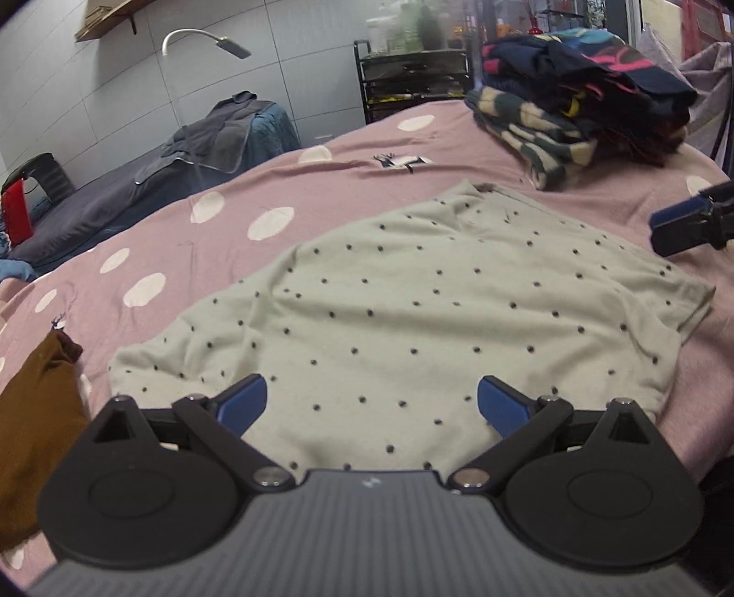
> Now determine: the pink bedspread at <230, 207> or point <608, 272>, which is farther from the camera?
pink bedspread at <230, 207>
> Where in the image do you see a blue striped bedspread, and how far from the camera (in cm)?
no blue striped bedspread in this image
